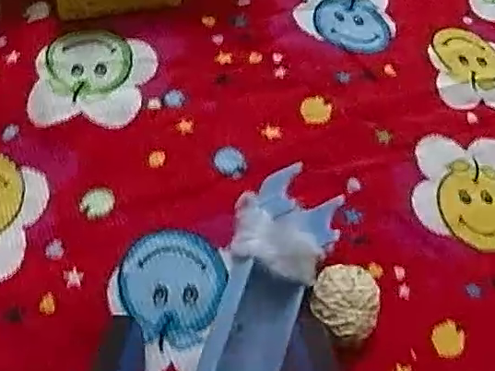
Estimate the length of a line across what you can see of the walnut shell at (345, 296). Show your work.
Actual size ≈ 1.9 cm
Endpoints: (340, 344), (350, 265)
Size in pixels = √((350 - 340)² + (344 - 265)²) = 80 px
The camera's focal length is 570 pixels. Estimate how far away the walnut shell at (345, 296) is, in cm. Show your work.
Depth = focal length × actual size / size in pixels = 570 × 1.9 / 80 = 13.5 cm
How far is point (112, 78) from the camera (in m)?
0.161
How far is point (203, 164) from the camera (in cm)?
14.9
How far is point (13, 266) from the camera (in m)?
0.130
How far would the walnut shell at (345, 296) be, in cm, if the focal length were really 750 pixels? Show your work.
Depth = focal length × actual size / size in pixels = 750 × 1.9 / 80 = 17.8 cm
